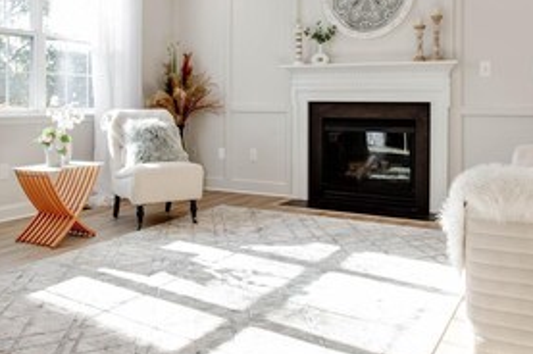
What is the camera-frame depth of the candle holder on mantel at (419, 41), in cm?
485.9
